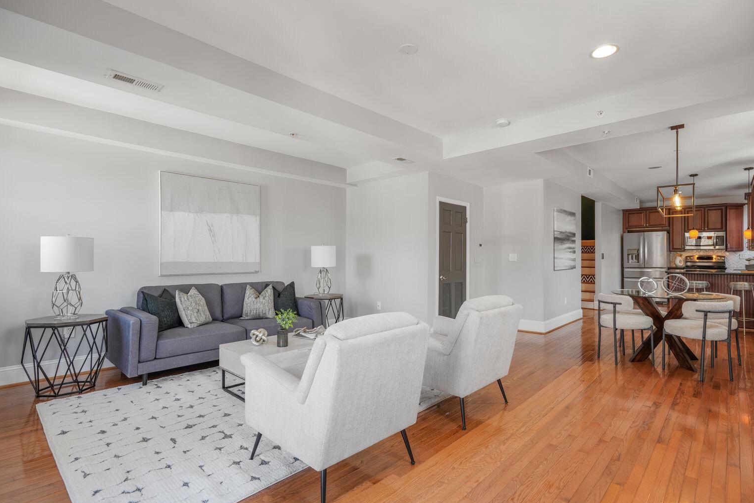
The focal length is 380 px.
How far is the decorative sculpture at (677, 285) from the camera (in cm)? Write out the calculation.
Opposite edges: (662, 284), (689, 284)
True span: about 30.8 cm
Span in pixels = 689 - 662 = 27 px
Depth = focal length * true span / span in pixels = 380 * 30.8 / 27 = 433.5 cm
